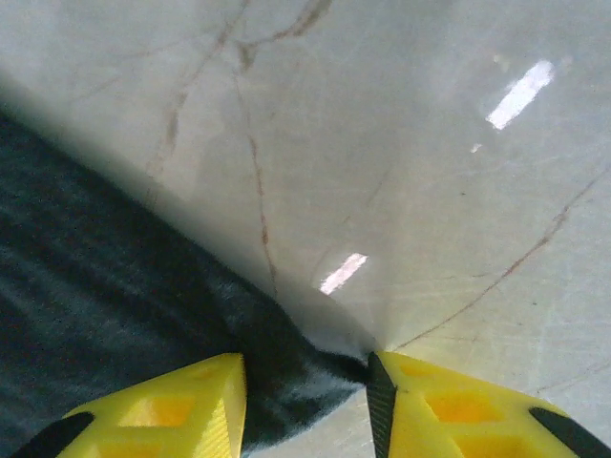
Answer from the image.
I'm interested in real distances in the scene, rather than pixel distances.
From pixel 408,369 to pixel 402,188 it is four centimetres.
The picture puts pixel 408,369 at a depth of eight centimetres.
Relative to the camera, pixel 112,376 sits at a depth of nine centimetres.
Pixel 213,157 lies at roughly six centimetres from the camera.
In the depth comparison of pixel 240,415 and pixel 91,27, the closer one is pixel 91,27.
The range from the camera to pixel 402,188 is six centimetres.
